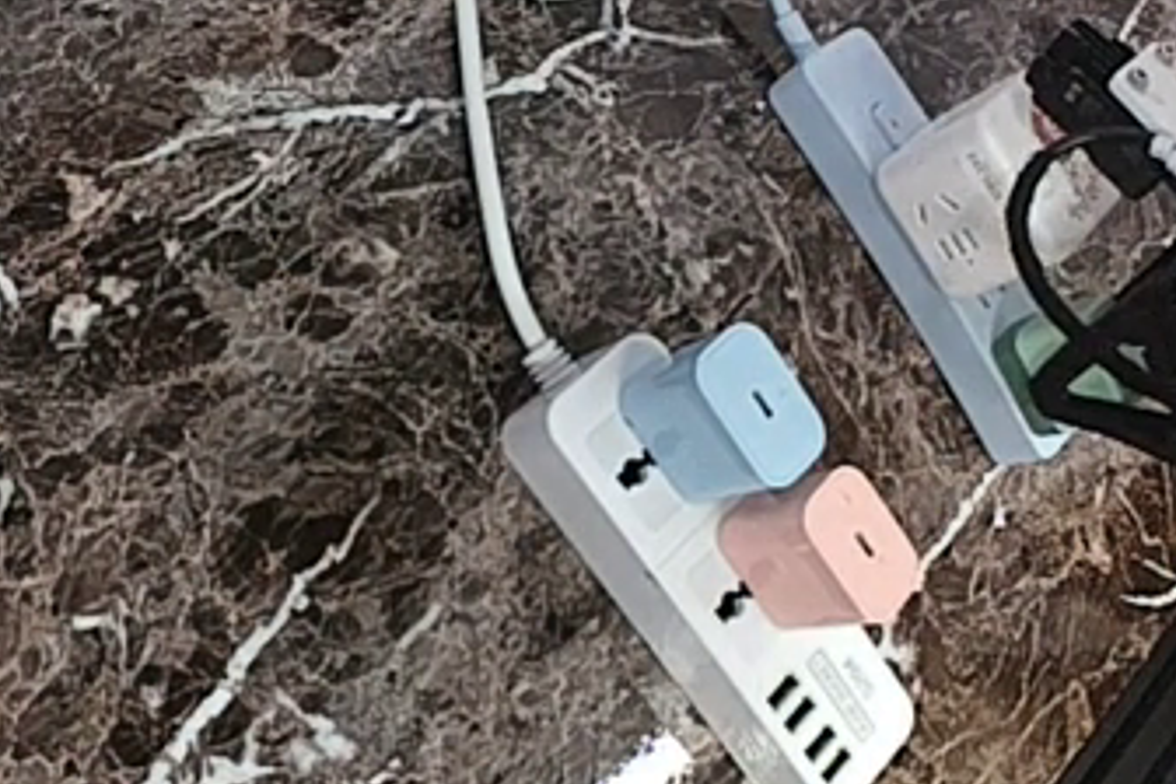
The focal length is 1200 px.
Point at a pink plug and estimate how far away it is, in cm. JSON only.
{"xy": [824, 554], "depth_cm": 30.6}
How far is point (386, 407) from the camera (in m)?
0.347
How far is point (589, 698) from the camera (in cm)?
35.2
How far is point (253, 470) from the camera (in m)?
0.329
